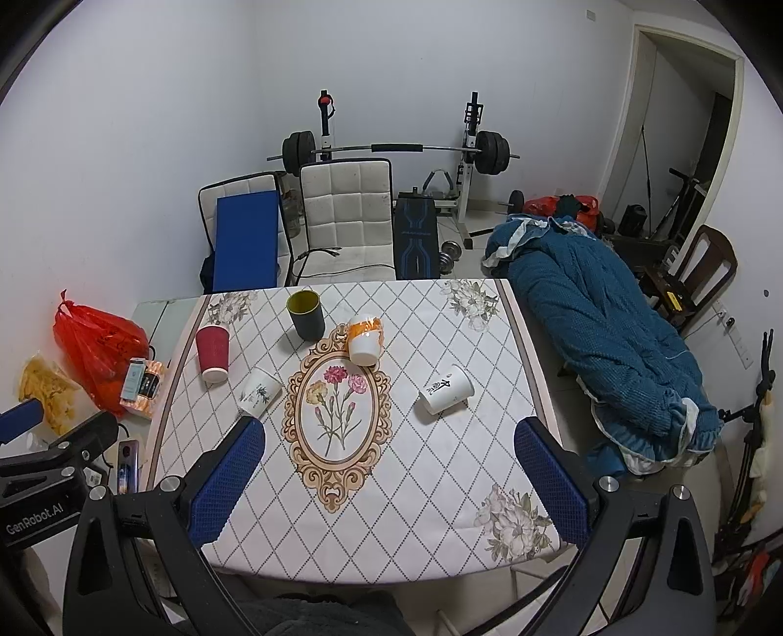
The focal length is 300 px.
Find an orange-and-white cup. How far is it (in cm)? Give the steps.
Location: (365, 339)
Opposite edges: (365, 316), (365, 367)
Size in pixels = 367 - 316 = 51 px
True size ≈ 10.5 cm
Depth = focal length × true size / size in pixels = 300 × 10.5 / 51 = 61.8 cm
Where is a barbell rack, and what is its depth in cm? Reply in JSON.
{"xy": [397, 148], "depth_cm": 176.5}
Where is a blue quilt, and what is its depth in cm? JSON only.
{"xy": [602, 343], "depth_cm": 106.3}
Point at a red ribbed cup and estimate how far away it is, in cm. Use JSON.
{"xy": [213, 353], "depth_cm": 58.3}
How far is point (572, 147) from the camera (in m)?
1.921
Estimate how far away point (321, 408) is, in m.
0.582
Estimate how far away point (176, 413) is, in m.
0.552
